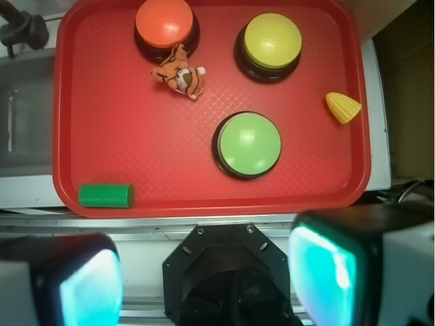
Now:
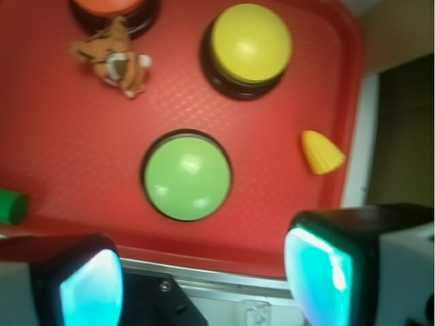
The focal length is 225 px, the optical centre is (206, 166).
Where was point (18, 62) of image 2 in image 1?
[106, 92]
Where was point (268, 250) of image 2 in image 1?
[320, 193]
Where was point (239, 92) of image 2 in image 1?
[270, 76]
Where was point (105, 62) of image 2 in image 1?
[177, 77]
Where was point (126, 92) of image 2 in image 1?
[192, 96]
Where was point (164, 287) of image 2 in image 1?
[249, 230]
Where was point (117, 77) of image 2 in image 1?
[186, 85]
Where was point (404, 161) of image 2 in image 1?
[411, 99]
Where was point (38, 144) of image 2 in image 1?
[135, 146]
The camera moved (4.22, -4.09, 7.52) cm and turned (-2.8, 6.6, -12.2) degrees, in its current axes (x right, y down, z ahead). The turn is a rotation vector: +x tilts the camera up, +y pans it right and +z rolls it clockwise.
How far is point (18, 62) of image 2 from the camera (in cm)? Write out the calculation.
In image 1: (106, 92)
Lens distortion: too large to triangulate
Depth ≈ 19.6 cm
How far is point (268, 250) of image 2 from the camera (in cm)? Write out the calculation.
In image 1: (320, 193)
Lens distortion: small
Corrected for the turn = (320, 193) rotated by (2.8, -6.6, 12.2) degrees = (282, 200)
Shift in y = 200 - 250 = -50 px
Pixels from centre = 200 - 166 = 34 px
Depth = (focal length · move down - pixels from centre · move ahead) / shift = (225 · (-4.09) - 34 · 7.52) / (-50) = (-920.25 - 255.68) / (-50) = -1175.93 / (-50) = 23.5 cm
